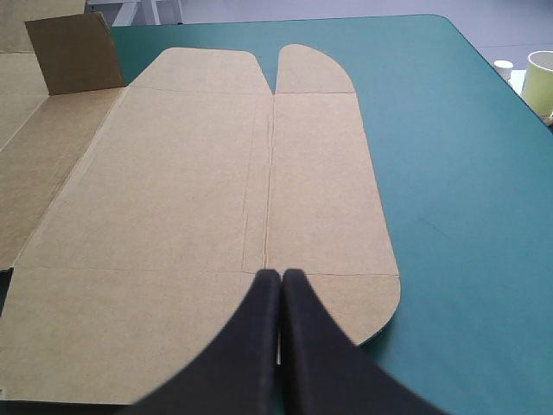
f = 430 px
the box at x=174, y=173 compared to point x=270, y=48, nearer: the box at x=174, y=173
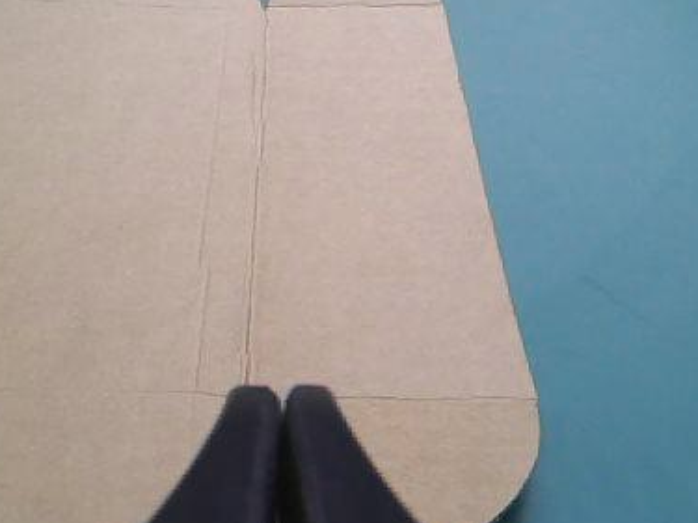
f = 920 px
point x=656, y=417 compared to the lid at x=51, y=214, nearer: point x=656, y=417
